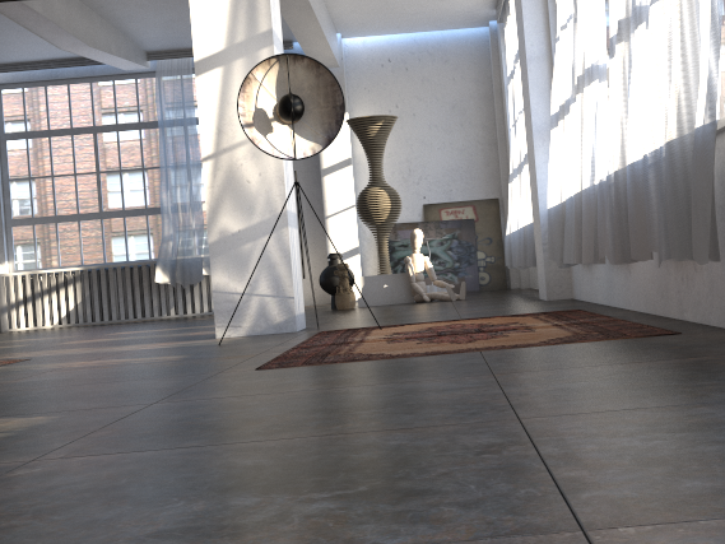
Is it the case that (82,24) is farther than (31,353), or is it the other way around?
(82,24)

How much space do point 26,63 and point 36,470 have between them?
619 inches

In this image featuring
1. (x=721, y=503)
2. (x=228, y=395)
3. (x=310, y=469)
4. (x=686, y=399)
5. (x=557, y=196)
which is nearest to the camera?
(x=721, y=503)

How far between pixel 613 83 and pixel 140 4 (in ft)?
30.1

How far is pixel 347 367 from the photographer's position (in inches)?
177

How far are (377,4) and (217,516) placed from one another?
45.4 feet

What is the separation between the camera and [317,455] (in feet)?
7.49

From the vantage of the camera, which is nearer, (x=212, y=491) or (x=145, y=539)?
(x=145, y=539)

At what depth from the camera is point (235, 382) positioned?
167 inches

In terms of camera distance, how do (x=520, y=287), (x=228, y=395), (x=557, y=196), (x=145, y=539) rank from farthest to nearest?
(x=520, y=287)
(x=557, y=196)
(x=228, y=395)
(x=145, y=539)

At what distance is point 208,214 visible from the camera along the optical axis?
326 inches

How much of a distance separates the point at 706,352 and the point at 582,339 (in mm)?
1078

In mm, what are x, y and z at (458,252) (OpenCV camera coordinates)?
(1435, -286, 16843)

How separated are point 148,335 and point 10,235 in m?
8.16

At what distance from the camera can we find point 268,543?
5.08 ft

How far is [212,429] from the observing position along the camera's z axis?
9.41 feet

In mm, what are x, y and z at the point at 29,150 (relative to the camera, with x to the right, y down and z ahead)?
(-5003, -1832, 17423)

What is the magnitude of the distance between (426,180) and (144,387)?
12950 mm

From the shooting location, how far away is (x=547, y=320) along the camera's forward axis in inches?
260

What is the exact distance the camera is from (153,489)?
6.78 ft

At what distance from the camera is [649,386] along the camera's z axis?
9.58ft

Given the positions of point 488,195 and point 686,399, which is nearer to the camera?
point 686,399

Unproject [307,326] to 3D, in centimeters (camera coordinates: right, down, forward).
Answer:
(-43, 43, 899)
